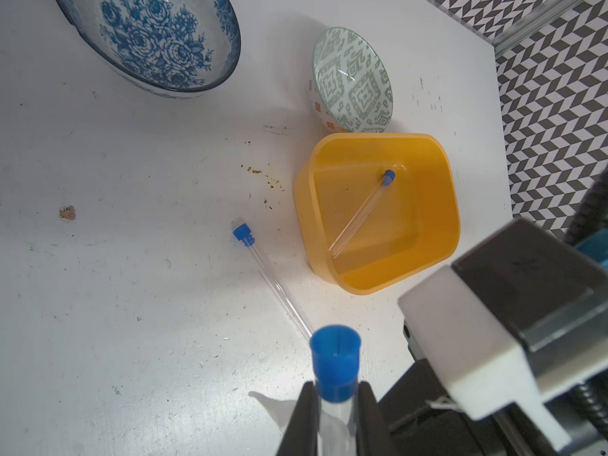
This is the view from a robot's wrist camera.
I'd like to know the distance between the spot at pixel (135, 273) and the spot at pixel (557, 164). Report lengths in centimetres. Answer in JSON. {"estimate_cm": 83.7}
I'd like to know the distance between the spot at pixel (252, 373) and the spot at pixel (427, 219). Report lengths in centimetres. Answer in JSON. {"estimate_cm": 33.6}
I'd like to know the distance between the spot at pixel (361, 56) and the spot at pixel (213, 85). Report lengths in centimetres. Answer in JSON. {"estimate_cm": 20.4}
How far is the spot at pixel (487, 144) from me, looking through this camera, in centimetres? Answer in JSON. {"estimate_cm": 59.4}
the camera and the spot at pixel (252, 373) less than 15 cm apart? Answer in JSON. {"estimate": false}
